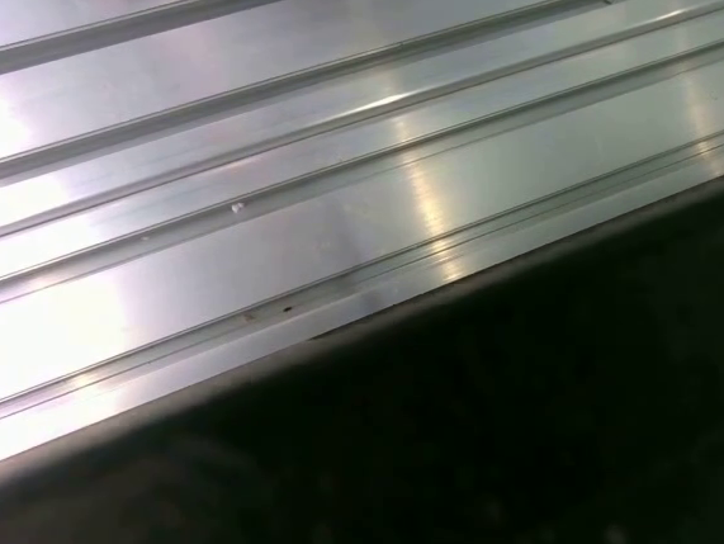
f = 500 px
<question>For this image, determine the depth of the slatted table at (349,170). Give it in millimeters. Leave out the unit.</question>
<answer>198</answer>
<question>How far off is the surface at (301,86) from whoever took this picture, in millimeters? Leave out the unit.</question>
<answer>197</answer>
